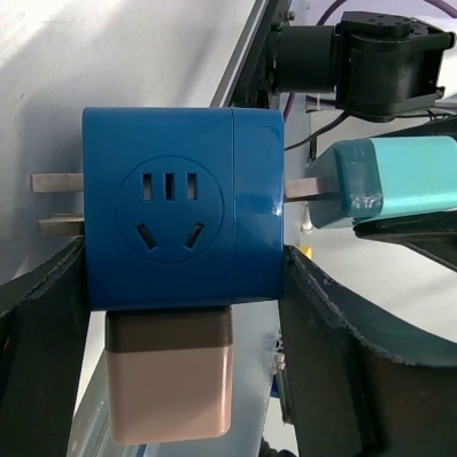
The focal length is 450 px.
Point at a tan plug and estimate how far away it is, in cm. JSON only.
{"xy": [170, 392], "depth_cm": 14.1}
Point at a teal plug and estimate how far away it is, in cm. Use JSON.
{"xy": [388, 181], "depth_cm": 14.8}
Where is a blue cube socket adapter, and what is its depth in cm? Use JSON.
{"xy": [183, 207], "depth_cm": 12.9}
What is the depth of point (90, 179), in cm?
12.5
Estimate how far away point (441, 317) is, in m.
0.999
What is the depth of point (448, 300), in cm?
99.0
